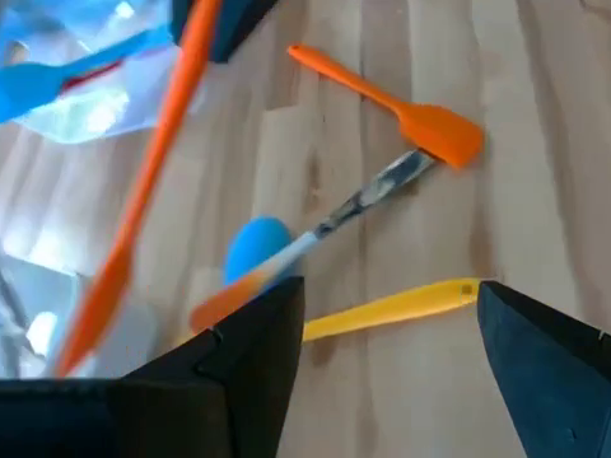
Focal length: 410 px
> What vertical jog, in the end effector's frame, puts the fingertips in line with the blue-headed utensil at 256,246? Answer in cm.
down 5.6
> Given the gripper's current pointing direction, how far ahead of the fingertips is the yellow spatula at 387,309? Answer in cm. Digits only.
12.8
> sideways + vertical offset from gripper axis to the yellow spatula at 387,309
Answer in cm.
right 1.1 / down 7.7
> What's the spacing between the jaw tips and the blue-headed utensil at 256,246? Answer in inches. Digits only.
8.1
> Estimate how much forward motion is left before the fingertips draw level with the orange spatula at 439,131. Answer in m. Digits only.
0.208
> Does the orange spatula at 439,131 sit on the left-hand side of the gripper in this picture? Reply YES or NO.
NO
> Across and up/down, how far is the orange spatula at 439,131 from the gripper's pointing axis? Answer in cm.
right 5.2 / up 2.2
